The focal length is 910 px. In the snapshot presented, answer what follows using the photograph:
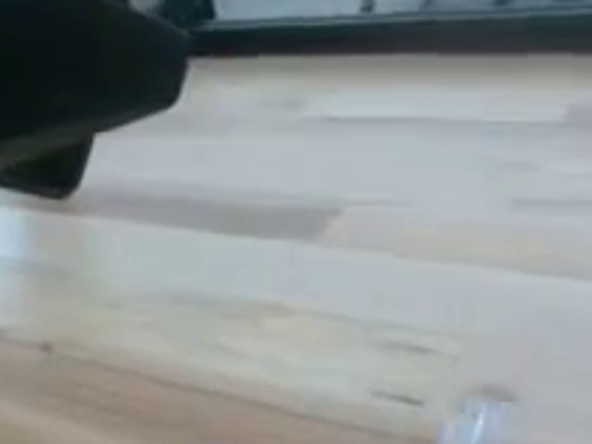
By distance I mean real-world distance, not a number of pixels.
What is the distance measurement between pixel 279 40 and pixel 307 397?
1.210 feet

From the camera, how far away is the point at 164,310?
340mm

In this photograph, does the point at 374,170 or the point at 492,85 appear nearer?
the point at 374,170

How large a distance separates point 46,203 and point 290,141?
0.126 metres

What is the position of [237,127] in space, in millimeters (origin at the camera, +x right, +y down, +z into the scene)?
(-34, -50, 504)

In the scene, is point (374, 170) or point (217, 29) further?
point (217, 29)

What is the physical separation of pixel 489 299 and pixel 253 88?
0.272m

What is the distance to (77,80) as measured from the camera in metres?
0.130

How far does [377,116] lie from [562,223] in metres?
0.144

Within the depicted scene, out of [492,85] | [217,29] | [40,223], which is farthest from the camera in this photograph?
[217,29]

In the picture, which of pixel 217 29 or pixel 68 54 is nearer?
pixel 68 54

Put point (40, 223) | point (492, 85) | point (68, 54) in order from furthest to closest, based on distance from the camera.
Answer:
point (492, 85) → point (40, 223) → point (68, 54)

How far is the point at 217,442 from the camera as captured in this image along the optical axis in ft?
0.875

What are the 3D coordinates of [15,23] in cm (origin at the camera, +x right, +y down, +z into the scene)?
(-3.9, -2.8, 12.5)

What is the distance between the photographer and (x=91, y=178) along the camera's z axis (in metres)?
0.468

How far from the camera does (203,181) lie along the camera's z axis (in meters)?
0.443

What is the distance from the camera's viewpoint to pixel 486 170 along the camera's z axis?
1.353 ft

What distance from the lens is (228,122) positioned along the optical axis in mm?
514

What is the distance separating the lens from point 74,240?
0.404m

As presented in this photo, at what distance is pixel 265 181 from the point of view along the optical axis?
0.433 m

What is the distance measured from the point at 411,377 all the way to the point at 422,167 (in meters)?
0.156

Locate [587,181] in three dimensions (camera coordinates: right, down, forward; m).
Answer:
(0.109, -0.014, 0.391)

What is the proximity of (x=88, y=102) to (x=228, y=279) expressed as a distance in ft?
0.744
